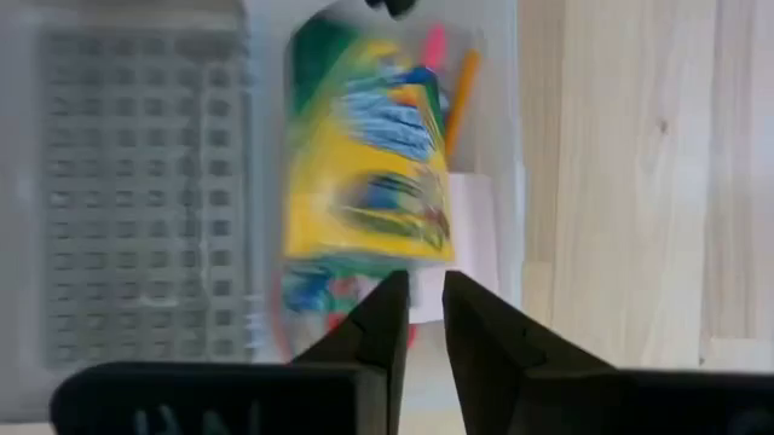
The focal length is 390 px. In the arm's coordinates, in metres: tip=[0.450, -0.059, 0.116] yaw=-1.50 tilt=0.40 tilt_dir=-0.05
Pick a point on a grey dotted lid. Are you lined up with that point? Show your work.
Grey dotted lid: pixel (133, 181)
Spot straight below the gripper: (398, 264)
Offset right in the image ≈ -0.147 m
Offset up in the image ≈ 0.047 m
Image right, in the arm's axes = (cos(yaw), sin(yaw)) = (cos(-1.50), sin(-1.50)) = (0.071, -0.997)
Image up, in the arm's axes = (-sin(yaw), cos(yaw)) = (0.997, 0.071)
Move = offset right × image right + offset up × image up = -0.147 × (0.071, -0.997) + 0.047 × (0.997, 0.071) = (0.036, 0.150) m
Target = tip + move = (0.450, -0.059) + (0.036, 0.150) = (0.486, 0.091) m
Length of the move = √(0.036² + 0.150²) = 0.154 m
Lined up (within 0.02 m)? 0.154 ≥ 0.02, so no
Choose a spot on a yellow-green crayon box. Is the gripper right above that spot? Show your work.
Yellow-green crayon box: pixel (362, 157)
Spot straight below the gripper: (398, 264)
Offset right in the image ≈ -0.019 m
Offset up in the image ≈ 0.051 m
Image right, in the arm's axes = (cos(yaw), sin(yaw)) = (cos(-1.50), sin(-1.50)) = (0.071, -0.997)
Image up, in the arm's axes = (-sin(yaw), cos(yaw)) = (0.997, 0.071)
Move = offset right × image right + offset up × image up = -0.019 × (0.071, -0.997) + 0.051 × (0.997, 0.071) = (0.049, 0.023) m
Target = tip + move = (0.450, -0.059) + (0.049, 0.023) = (0.499, -0.036) m
Length of the move = √(0.049² + 0.023²) = 0.054 m
Lined up (within 0.02 m)? 0.054 ≥ 0.02, so no
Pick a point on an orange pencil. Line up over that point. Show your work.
Orange pencil: pixel (463, 83)
Spot straight below the gripper: (398, 264)
Offset right in the image ≈ 0.038 m
Offset up in the image ≈ 0.105 m
Image right, in the arm's axes = (cos(yaw), sin(yaw)) = (cos(-1.50), sin(-1.50)) = (0.071, -0.997)
Image up, in the arm's axes = (-sin(yaw), cos(yaw)) = (0.997, 0.071)
Move = offset right × image right + offset up × image up = 0.038 × (0.071, -0.997) + 0.105 × (0.997, 0.071) = (0.107, -0.030) m
Target = tip + move = (0.450, -0.059) + (0.107, -0.030) = (0.557, -0.089) m
Length of the move = √(0.107² + (-0.030)²) = 0.111 m
Already lined up (within 0.02 m)? 0.111 ≥ 0.02, so no
